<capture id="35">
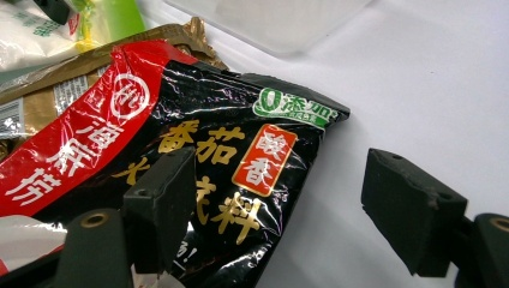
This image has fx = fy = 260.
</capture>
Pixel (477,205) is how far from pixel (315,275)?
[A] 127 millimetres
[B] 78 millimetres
[B]
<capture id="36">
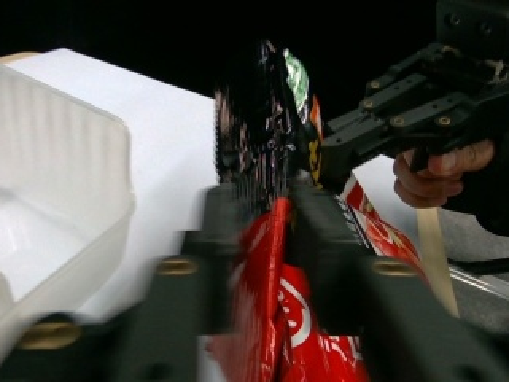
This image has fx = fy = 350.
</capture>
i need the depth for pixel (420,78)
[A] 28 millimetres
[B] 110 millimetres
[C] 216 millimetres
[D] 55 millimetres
[C]
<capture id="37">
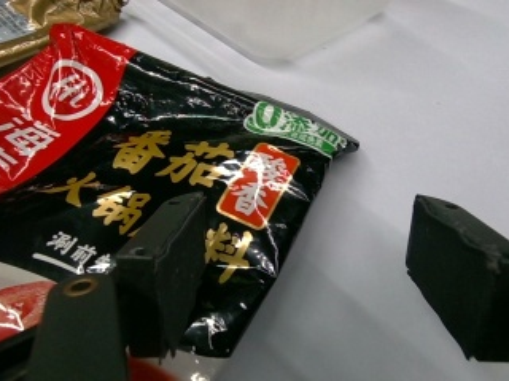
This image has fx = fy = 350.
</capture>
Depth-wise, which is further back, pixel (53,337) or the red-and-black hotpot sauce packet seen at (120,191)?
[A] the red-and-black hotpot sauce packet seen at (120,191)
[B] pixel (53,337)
[A]
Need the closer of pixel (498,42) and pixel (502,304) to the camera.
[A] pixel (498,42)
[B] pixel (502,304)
[B]
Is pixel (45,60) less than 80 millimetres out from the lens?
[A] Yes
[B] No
[B]
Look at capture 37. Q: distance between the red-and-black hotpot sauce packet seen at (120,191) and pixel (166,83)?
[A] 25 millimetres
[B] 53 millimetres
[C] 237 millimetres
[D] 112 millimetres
[B]
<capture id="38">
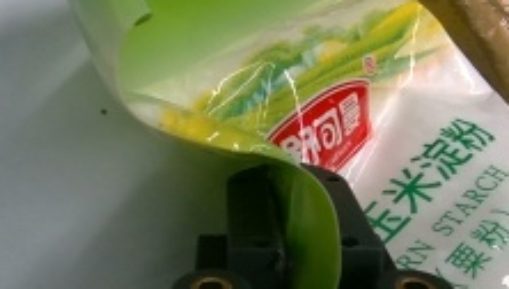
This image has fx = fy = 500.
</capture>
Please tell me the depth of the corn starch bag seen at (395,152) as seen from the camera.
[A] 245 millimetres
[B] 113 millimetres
[B]
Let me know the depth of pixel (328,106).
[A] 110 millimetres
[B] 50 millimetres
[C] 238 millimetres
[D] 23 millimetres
[A]
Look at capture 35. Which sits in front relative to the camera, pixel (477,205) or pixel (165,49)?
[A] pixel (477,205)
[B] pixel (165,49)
[A]
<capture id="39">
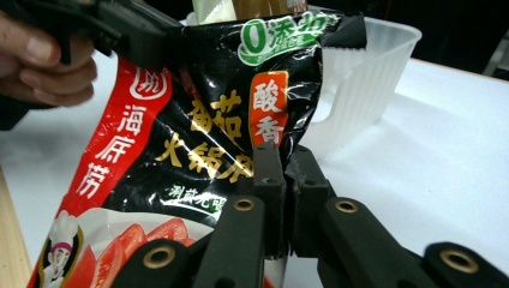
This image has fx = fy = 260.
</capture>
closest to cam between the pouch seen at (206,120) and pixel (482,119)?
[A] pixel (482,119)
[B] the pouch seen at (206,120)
[B]
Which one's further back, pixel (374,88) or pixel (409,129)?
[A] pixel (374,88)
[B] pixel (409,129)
[B]
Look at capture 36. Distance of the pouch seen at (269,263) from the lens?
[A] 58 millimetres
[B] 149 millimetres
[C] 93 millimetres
[C]
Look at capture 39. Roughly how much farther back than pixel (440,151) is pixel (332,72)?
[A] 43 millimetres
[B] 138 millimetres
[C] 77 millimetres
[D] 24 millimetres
[C]
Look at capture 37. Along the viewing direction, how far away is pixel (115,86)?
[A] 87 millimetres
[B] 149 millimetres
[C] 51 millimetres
[B]
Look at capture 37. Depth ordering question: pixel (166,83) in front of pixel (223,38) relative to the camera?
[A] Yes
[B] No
[A]
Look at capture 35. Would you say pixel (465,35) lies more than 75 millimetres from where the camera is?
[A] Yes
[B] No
[A]
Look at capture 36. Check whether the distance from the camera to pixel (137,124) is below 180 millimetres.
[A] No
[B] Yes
[A]
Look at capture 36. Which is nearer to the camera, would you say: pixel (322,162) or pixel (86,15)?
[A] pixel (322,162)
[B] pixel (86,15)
[A]
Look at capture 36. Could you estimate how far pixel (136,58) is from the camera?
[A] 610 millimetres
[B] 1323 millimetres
[B]
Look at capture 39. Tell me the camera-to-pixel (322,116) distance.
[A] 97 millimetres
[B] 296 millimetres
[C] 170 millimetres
[B]
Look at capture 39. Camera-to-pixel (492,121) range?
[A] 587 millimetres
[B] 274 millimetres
[B]
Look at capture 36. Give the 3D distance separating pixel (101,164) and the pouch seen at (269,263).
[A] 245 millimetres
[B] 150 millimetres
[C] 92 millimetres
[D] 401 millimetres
[B]
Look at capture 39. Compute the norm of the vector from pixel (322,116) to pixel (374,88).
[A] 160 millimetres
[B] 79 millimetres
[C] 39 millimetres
[B]
